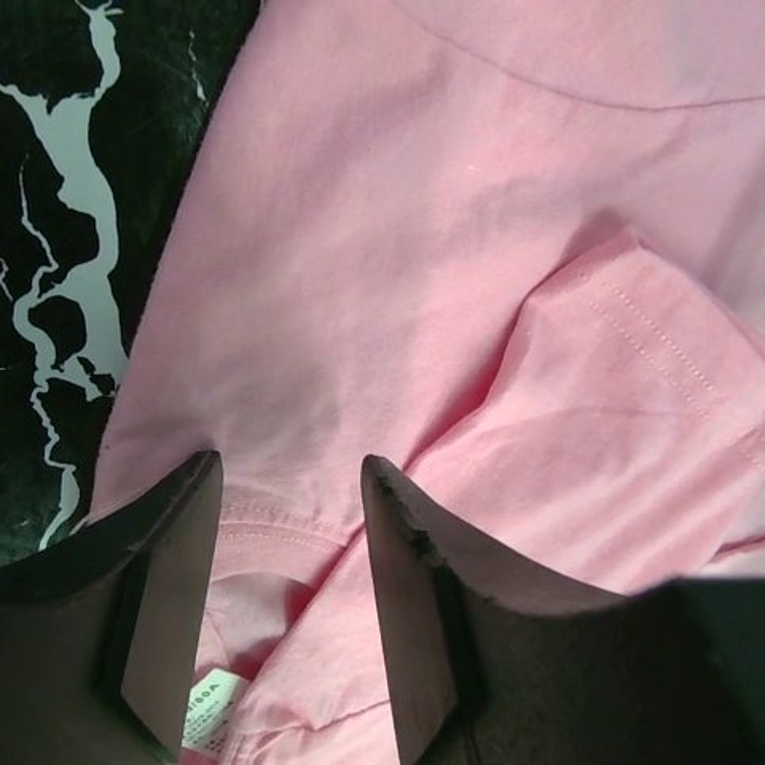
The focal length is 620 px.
[request] Before grasping the small white neck label at <209, 703>, should you move the gripper right? Write 1 for yes and 0 for no.
[reply] 0
